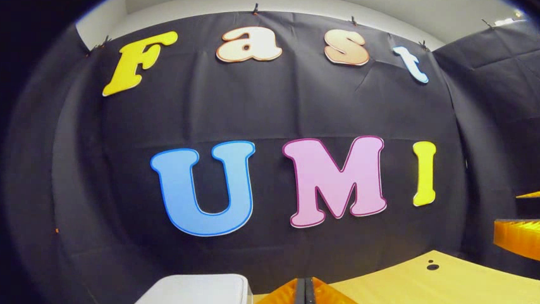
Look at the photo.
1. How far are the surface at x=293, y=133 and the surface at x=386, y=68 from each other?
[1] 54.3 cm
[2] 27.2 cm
[1]
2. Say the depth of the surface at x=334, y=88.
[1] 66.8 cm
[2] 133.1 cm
[1]
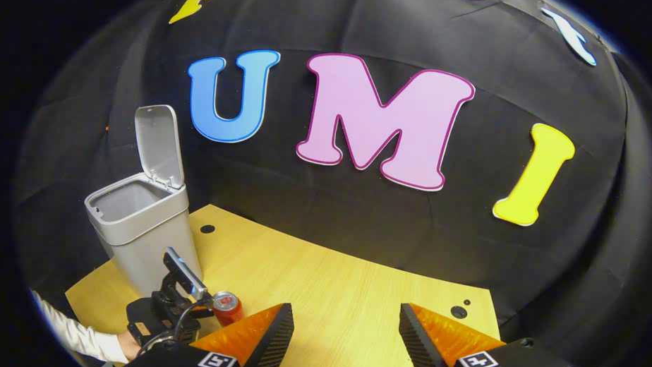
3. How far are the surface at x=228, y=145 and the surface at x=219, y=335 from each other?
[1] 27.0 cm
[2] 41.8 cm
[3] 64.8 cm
[3]
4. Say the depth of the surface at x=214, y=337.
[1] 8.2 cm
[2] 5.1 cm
[1]
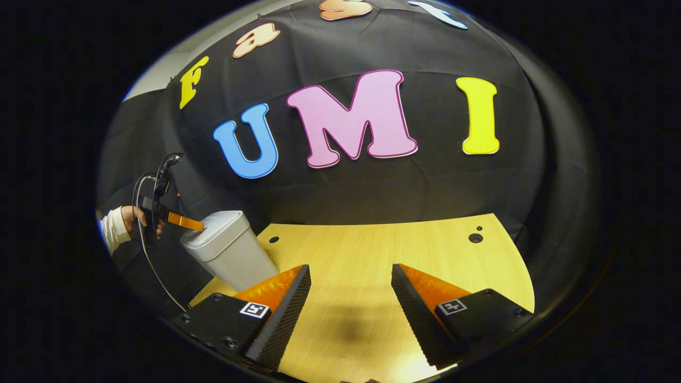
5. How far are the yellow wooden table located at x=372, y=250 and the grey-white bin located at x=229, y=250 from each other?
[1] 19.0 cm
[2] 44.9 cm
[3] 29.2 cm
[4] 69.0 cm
[2]
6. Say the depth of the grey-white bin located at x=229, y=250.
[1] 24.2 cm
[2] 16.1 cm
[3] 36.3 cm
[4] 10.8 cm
[3]
